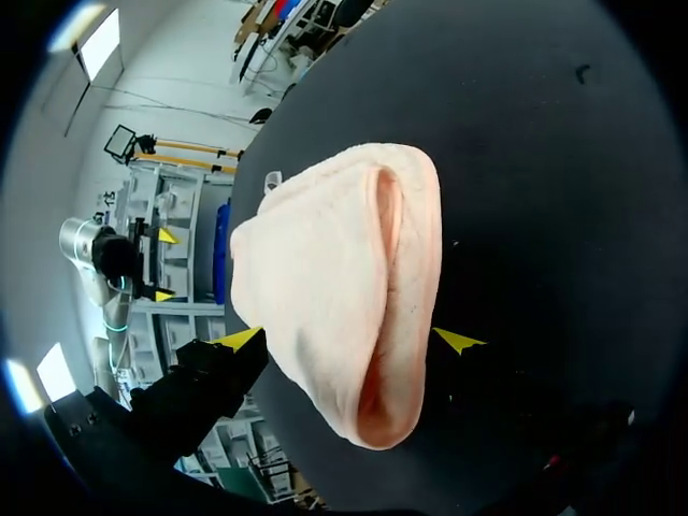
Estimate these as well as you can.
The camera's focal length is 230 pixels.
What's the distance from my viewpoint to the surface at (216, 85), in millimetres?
1607 millimetres
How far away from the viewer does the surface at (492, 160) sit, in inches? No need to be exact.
3 inches
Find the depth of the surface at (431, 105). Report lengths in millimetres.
114 millimetres
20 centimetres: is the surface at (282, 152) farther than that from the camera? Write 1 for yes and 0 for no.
1
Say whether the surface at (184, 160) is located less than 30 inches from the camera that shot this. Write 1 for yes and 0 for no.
0
